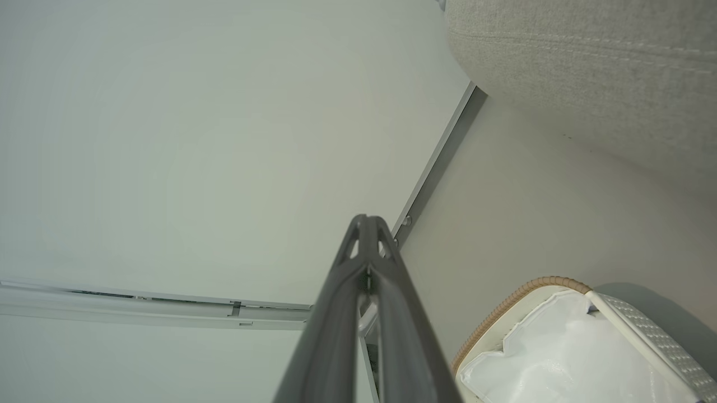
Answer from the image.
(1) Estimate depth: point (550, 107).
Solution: From the viewpoint of this photo, point (550, 107) is 23.6 centimetres away.
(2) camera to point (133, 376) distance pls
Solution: The estimated depth of point (133, 376) from the camera is 56.6 centimetres.
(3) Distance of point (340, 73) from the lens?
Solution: Point (340, 73) is at a depth of 56.3 centimetres.
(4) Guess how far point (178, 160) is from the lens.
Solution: Along the camera's viewing axis, point (178, 160) is 57.9 centimetres out.
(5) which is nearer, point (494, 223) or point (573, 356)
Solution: For point (494, 223) versus point (573, 356), closer to the camera is point (573, 356).
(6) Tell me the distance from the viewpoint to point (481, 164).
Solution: The camera sees point (481, 164) at a depth of 64.0 centimetres.
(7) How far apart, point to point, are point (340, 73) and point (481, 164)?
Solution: Between point (340, 73) and point (481, 164), the distance is 37.7 centimetres.
